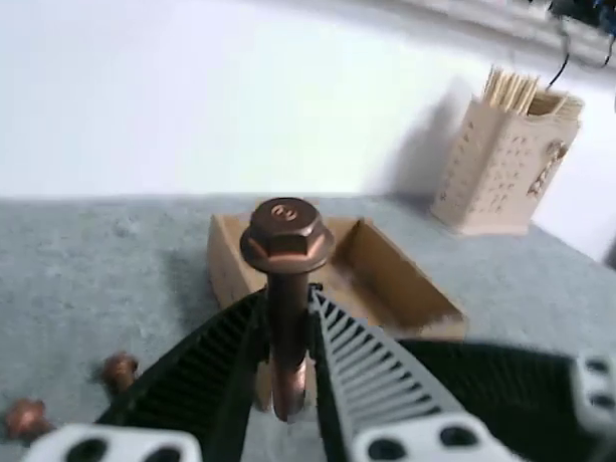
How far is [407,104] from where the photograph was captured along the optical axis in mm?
625

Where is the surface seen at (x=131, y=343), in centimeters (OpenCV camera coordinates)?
(-11.9, 7.6, 30.6)

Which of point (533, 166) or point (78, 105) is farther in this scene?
point (533, 166)

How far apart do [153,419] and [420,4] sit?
1.869 ft

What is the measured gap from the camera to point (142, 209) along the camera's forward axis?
473mm

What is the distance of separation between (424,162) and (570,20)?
29.1cm

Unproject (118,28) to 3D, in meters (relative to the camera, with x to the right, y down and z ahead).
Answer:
(-0.171, -0.183, 0.409)

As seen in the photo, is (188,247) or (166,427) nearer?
(166,427)

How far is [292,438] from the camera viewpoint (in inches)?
10.55

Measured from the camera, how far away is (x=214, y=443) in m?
0.078

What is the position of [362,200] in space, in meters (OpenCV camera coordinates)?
(0.078, -0.044, 0.647)

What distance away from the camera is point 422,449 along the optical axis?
0.069m

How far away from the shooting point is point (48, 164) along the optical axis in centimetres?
43.9

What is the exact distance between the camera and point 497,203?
0.620m

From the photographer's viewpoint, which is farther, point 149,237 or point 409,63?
point 409,63

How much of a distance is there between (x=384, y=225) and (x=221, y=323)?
1.607 feet

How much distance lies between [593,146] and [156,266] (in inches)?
34.35

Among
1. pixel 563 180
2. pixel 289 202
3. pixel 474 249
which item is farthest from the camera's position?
pixel 563 180

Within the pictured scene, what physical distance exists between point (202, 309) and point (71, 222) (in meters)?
0.170

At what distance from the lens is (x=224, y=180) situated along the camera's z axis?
0.545 meters

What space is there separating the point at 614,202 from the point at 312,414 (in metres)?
1.077

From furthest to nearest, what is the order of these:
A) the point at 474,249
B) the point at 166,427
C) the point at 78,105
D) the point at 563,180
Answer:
the point at 563,180 > the point at 474,249 > the point at 78,105 > the point at 166,427

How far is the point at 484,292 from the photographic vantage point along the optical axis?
492 millimetres
